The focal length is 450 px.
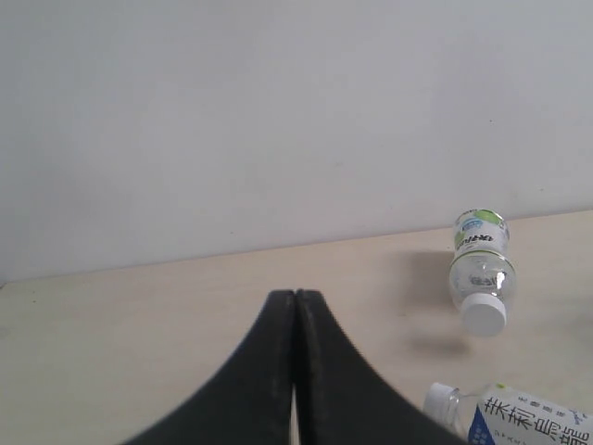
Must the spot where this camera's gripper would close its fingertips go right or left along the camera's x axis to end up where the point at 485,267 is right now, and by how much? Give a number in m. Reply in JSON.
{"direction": "right", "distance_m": 0.191}

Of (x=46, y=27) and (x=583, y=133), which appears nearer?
(x=46, y=27)

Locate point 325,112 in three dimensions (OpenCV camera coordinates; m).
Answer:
(0.044, -0.127, 0.649)

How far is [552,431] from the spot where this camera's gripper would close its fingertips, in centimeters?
26.0

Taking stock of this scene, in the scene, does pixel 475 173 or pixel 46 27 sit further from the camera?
pixel 475 173

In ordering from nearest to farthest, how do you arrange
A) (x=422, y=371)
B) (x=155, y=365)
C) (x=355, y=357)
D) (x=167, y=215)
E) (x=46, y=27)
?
1. (x=355, y=357)
2. (x=422, y=371)
3. (x=155, y=365)
4. (x=46, y=27)
5. (x=167, y=215)

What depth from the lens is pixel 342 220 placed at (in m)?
0.721

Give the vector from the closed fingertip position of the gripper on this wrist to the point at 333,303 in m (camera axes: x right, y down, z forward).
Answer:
(0.046, 0.094, 0.444)

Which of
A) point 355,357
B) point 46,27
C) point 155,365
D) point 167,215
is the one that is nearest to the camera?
point 355,357

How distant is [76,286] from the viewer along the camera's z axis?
26.81 inches

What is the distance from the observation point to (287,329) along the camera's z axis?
0.093 metres

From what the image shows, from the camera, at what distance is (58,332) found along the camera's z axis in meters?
0.572

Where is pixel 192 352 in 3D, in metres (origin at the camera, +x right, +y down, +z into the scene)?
(-0.113, 0.166, 0.503)

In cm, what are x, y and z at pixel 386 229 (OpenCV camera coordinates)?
(14.8, 4.4, 73.5)

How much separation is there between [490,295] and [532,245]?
0.262 metres

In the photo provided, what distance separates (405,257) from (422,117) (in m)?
0.204

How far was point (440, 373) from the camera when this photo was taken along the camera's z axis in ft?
1.426

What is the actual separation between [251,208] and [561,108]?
1.576ft

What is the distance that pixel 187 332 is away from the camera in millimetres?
540

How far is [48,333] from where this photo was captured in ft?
1.878

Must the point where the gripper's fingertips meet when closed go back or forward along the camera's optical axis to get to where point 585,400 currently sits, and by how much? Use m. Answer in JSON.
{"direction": "forward", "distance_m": 0.268}

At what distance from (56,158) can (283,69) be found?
339 mm

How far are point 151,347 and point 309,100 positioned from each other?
0.376m

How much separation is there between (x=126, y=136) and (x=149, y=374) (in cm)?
32.5

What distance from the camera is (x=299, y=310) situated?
4.02 inches

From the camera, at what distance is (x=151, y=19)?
0.581 metres

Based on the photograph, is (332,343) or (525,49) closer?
(332,343)
